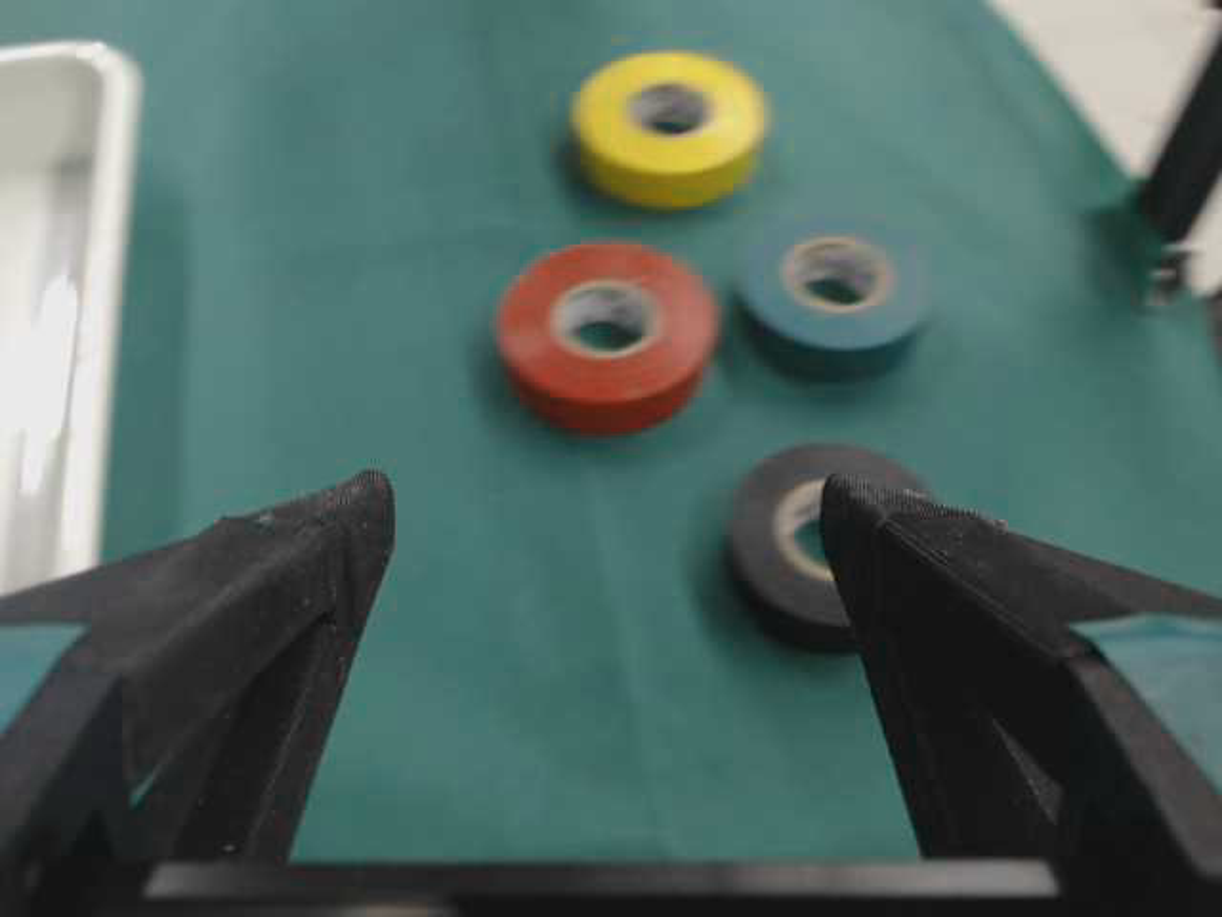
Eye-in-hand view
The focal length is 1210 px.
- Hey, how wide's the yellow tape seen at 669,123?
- approx. 7.6 cm
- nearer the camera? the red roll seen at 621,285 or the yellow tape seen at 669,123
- the red roll
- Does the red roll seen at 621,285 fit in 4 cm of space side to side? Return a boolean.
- false
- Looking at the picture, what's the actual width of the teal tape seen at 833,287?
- approx. 6.6 cm
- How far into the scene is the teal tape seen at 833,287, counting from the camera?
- approx. 45.9 cm
